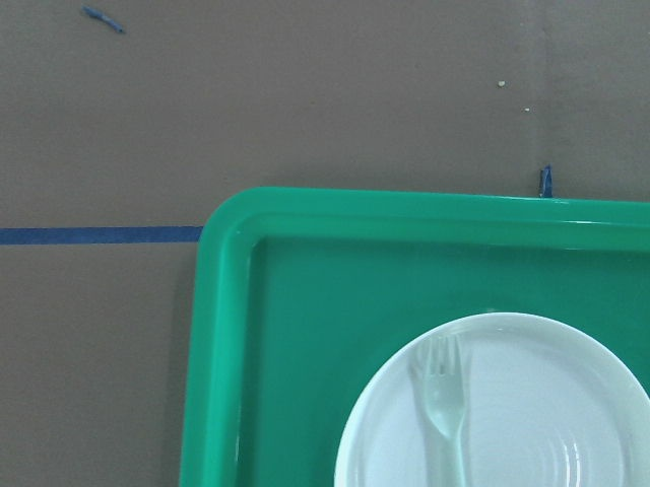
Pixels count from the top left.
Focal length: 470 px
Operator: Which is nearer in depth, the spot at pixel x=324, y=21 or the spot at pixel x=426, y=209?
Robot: The spot at pixel x=426, y=209
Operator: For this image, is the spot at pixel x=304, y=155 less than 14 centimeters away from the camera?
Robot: No
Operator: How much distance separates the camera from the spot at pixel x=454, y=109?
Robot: 30.1 centimeters
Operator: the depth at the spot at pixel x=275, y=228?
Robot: 27.3 centimeters
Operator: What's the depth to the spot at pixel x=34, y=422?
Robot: 28.0 centimeters
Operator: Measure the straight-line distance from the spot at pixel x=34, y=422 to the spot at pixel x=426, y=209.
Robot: 26.2 centimeters
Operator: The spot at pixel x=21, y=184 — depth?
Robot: 29.1 centimeters
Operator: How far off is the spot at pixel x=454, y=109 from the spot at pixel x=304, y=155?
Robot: 10.0 centimeters
